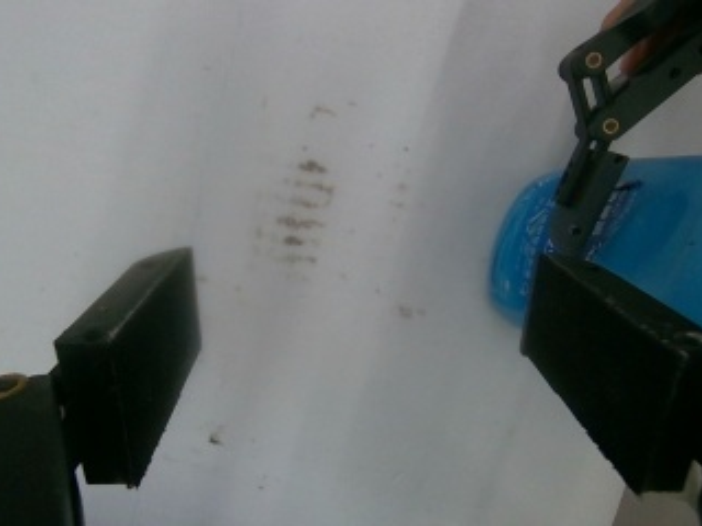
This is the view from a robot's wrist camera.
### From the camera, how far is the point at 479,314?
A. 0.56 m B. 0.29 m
B. 0.29 m

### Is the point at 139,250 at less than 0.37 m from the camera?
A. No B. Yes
B. Yes

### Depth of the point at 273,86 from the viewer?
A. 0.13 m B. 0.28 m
B. 0.28 m

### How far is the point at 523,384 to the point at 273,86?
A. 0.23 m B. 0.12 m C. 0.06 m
A. 0.23 m

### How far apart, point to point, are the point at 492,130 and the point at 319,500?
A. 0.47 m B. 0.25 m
B. 0.25 m

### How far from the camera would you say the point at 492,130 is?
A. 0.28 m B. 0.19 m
A. 0.28 m

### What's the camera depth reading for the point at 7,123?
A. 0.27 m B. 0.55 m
A. 0.27 m

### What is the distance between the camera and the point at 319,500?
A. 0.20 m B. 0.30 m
B. 0.30 m

